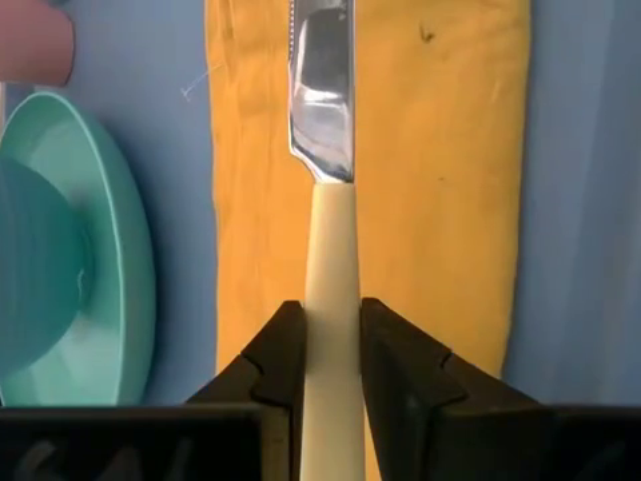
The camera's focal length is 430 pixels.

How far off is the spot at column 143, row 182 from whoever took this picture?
Approx. 246 millimetres.
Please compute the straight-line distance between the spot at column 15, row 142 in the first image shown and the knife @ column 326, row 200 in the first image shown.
Approx. 322 millimetres.
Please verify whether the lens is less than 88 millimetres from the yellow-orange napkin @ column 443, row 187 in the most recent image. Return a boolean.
False
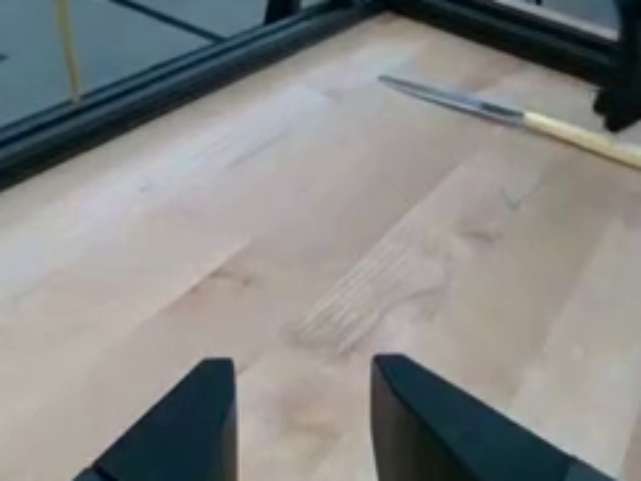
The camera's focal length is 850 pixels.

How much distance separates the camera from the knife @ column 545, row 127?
Approx. 629 millimetres.
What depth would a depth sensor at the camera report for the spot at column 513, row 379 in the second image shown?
Approx. 387 millimetres.
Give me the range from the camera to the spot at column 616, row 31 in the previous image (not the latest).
Approx. 111 millimetres.
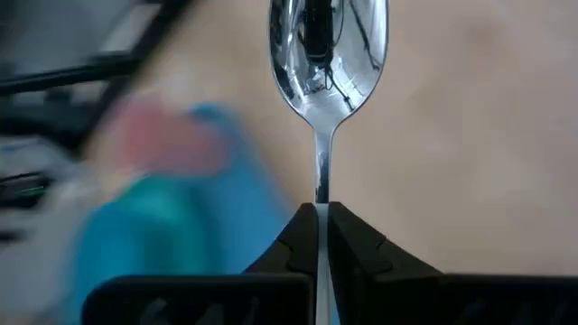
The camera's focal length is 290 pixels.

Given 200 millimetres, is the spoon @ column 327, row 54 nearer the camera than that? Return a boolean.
True
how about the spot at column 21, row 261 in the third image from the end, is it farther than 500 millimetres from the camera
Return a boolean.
False
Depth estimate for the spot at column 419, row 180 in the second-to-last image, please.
Approx. 523 millimetres.
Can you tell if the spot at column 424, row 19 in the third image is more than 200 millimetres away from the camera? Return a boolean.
True
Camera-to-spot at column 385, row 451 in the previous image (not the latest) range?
Approx. 100 millimetres.
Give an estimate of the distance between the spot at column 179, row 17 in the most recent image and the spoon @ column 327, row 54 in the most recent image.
Approx. 472 millimetres.
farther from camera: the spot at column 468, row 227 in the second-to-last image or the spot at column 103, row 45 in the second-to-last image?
The spot at column 103, row 45 in the second-to-last image.
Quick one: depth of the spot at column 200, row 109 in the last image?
Approx. 383 millimetres.
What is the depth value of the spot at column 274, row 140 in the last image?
Approx. 313 millimetres.
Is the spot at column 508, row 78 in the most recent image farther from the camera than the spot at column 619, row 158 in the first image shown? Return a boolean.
True
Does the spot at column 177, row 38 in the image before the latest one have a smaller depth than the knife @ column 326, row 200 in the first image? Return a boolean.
False
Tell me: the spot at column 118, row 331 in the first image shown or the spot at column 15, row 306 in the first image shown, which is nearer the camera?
The spot at column 15, row 306 in the first image shown.
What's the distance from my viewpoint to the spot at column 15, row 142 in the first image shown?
Approx. 310 millimetres.
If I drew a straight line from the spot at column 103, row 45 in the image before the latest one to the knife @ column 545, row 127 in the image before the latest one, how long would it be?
Approx. 2247 millimetres.
